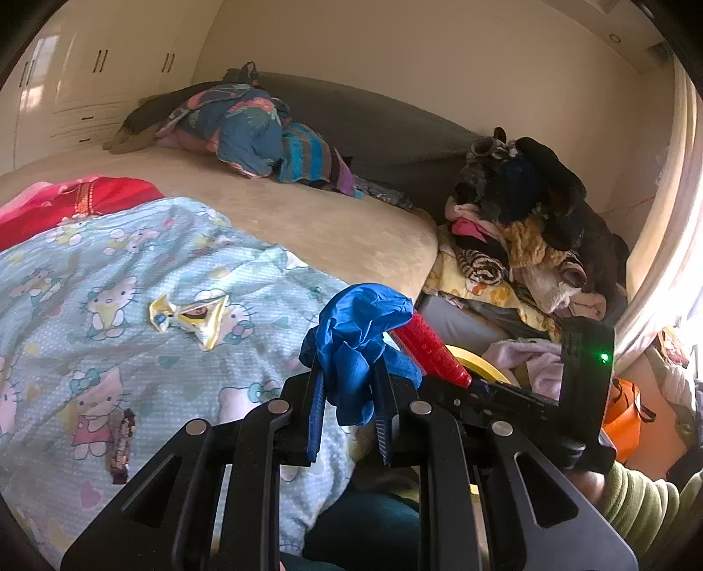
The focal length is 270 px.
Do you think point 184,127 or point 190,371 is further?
point 184,127

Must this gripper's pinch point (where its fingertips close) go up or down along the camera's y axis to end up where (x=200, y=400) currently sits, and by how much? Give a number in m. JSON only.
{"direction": "down", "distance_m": 0.081}

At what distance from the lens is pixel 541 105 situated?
3.731 feet

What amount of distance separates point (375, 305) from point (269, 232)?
606 millimetres

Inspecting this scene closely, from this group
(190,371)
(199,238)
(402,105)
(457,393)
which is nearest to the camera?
(457,393)

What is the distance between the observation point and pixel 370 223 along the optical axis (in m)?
0.957

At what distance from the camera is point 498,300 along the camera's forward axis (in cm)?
98.6

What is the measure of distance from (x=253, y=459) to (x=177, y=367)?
0.891ft

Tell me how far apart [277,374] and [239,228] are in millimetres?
437

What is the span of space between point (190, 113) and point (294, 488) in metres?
1.520

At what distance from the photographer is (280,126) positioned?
96.6cm

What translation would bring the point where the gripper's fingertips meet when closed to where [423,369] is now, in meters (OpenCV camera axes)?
(0.064, 0.034, 0.089)

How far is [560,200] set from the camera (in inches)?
28.01

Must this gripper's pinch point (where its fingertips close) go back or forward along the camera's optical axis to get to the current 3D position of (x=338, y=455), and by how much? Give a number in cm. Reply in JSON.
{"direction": "forward", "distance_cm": 12.3}

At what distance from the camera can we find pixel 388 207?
50.30 inches

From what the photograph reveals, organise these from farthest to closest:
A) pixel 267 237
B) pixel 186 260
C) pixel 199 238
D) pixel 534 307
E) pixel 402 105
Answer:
1. pixel 402 105
2. pixel 534 307
3. pixel 267 237
4. pixel 199 238
5. pixel 186 260

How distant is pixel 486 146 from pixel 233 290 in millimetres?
1170

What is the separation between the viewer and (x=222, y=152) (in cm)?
83.4

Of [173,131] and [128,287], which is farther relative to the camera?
[173,131]

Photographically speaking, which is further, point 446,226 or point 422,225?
point 446,226

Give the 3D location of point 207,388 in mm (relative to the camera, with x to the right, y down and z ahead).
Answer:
(-152, 106, 246)

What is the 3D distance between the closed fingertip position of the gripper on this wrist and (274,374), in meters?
0.210

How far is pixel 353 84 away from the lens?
4.990 feet

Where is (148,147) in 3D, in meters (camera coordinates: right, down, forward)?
(-1.124, -0.793, 1.037)

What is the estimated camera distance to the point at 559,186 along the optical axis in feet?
2.383

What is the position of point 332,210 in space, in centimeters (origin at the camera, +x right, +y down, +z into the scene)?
(-6.0, -28.2, 94.3)

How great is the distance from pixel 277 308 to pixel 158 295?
184 millimetres
